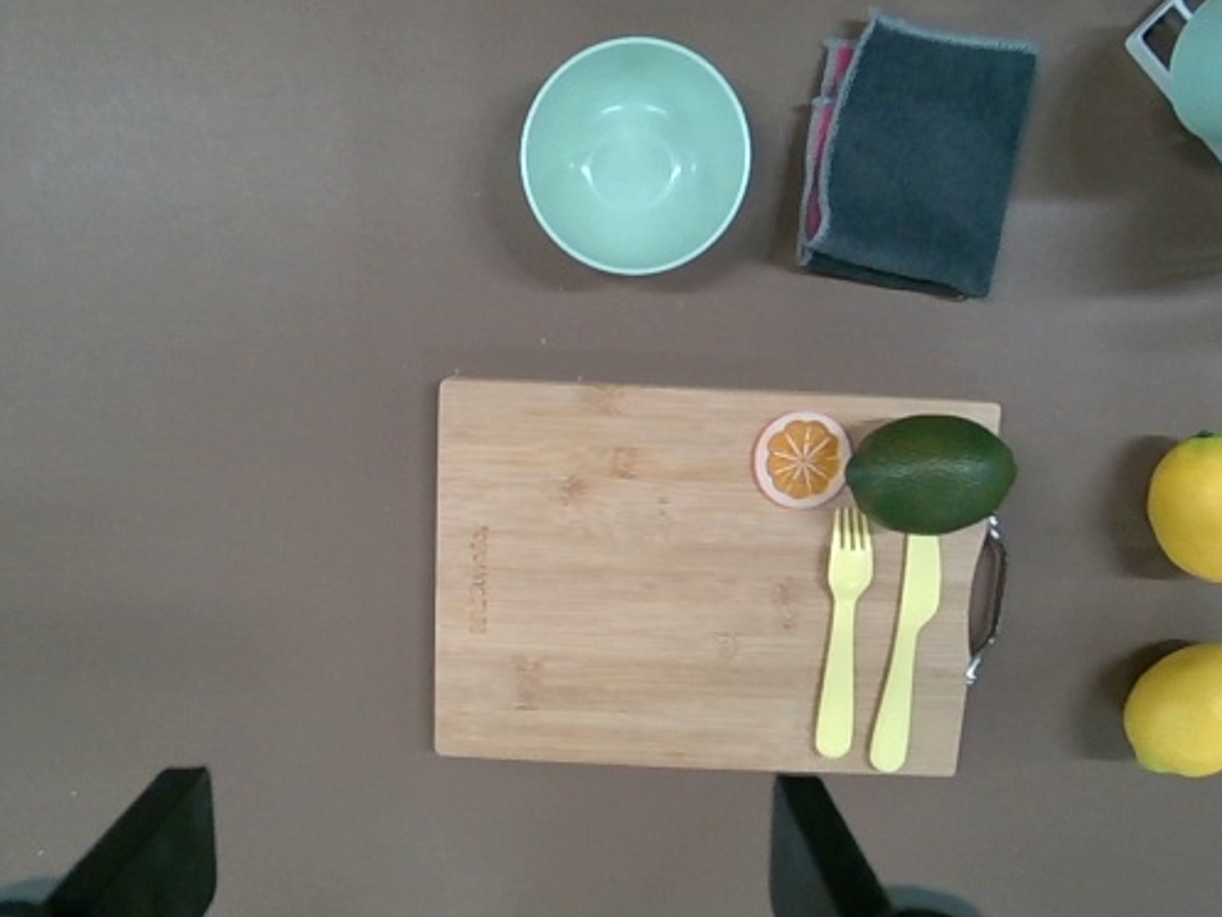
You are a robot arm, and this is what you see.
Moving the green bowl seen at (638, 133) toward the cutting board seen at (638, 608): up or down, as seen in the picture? down
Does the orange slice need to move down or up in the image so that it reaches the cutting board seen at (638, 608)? down
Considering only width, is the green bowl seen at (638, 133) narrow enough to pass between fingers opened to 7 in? yes
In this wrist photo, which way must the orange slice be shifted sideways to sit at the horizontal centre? left
